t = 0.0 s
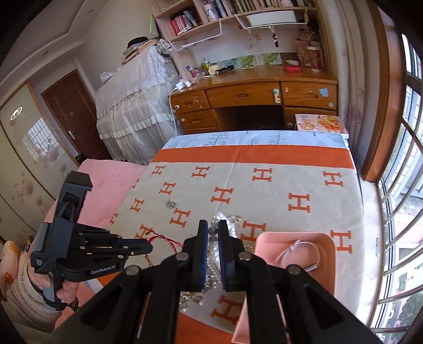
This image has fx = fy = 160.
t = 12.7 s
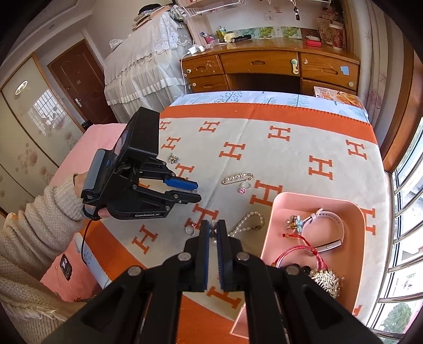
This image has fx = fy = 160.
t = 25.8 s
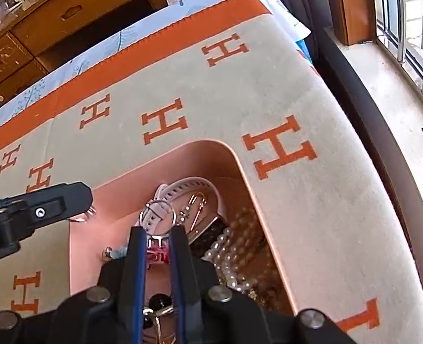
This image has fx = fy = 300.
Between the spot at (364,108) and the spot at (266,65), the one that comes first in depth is the spot at (266,65).
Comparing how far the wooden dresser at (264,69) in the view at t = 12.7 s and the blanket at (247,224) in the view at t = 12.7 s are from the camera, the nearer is the blanket.
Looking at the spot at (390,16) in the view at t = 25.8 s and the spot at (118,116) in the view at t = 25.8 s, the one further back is the spot at (390,16) in the view at t = 25.8 s.
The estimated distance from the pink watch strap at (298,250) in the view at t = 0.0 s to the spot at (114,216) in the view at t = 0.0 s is 20.4 inches.
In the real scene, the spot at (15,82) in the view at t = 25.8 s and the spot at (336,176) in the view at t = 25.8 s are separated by 49.3 inches, point to point.
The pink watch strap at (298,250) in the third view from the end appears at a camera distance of 9.1 inches.
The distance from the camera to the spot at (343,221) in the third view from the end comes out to 8.9 inches.
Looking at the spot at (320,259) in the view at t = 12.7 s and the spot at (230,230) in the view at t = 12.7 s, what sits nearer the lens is the spot at (320,259) in the view at t = 12.7 s.
